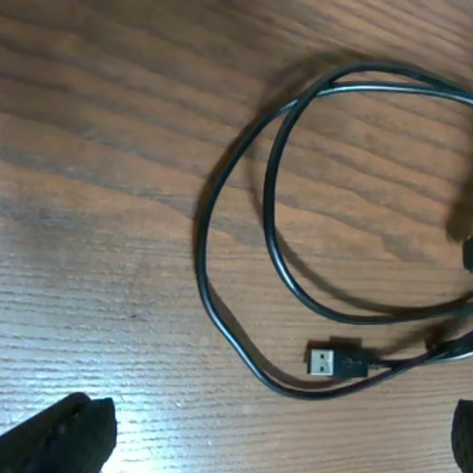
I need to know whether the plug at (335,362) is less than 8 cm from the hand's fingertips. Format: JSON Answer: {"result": false}
